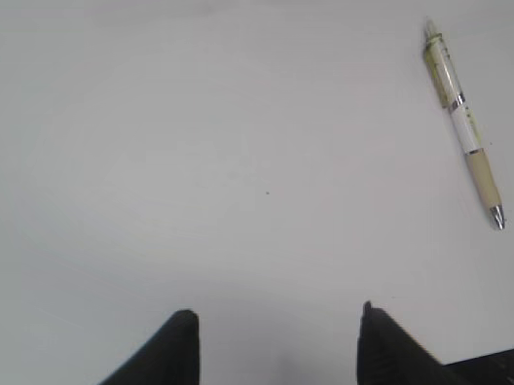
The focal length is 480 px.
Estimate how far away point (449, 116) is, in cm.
32.9
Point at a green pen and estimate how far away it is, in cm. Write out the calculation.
Position in the image: (464, 121)
Opposite edges: (425, 27), (501, 230)
Size in pixels = sqrt((501 - 425)^2 + (230 - 27)^2) = 217 px
Actual size ≈ 14.8 cm
Distance = focal length * actual size / size in pixels = 480 * 14.8 / 217 = 32.7 cm
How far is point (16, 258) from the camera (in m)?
0.296
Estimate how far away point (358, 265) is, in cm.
31.4
